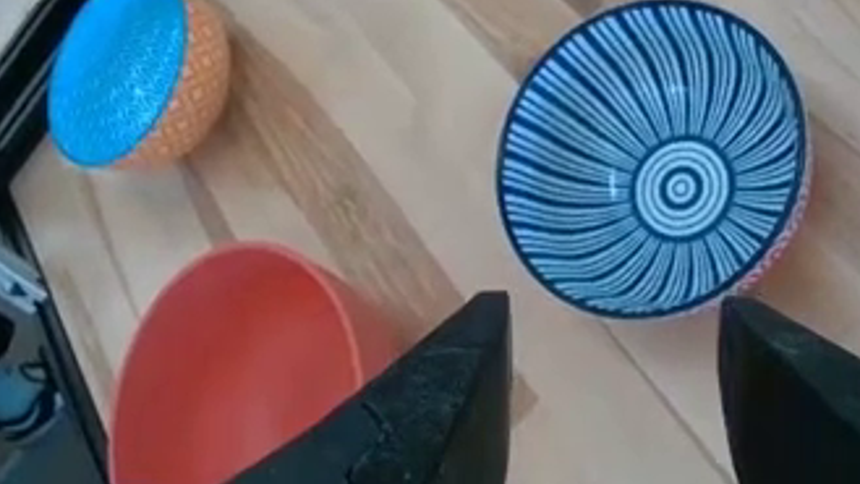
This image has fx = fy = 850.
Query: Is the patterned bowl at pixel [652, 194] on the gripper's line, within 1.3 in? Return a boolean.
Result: false
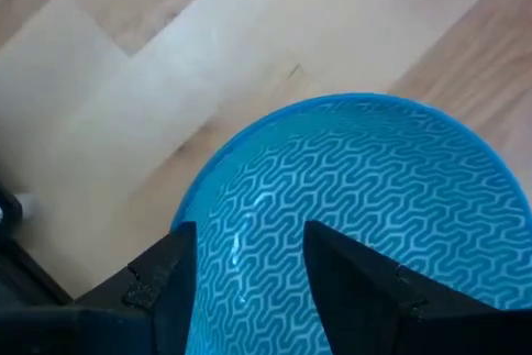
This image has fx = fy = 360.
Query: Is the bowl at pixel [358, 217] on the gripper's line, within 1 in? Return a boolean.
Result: false
